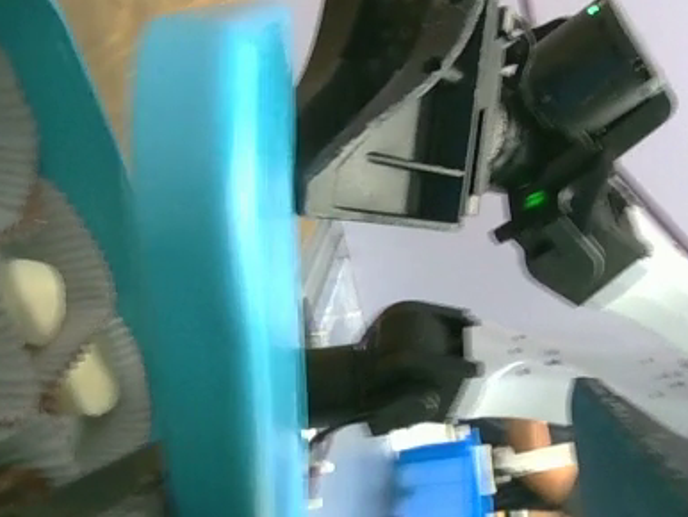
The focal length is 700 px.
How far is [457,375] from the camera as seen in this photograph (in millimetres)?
487

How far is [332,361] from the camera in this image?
0.530 metres

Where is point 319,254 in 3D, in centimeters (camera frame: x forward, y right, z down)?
(73.1, -2.3, -0.4)

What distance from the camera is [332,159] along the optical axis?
0.246 m

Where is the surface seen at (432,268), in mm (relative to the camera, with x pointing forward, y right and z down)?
(838, 107, 12)

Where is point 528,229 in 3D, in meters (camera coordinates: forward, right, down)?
(0.383, 0.103, -0.016)

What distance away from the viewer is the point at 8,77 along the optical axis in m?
0.265

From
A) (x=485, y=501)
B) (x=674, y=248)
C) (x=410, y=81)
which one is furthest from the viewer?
(x=485, y=501)

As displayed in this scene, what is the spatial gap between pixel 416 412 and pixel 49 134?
31.7 cm

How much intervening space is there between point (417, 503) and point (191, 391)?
0.854m

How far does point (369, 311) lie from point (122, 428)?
23.01 inches

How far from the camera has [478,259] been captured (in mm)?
823

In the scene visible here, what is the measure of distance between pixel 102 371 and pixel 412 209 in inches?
5.80

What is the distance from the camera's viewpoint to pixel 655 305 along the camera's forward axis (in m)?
0.433

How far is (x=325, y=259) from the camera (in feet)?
2.463

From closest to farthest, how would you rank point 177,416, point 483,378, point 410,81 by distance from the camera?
point 177,416
point 410,81
point 483,378

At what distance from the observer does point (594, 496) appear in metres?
0.130

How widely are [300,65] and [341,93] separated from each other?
0.488 meters

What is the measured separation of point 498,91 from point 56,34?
164 millimetres

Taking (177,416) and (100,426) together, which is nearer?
(177,416)

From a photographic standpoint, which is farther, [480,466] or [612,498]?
[480,466]

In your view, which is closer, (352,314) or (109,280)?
(109,280)

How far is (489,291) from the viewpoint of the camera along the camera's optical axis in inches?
33.10
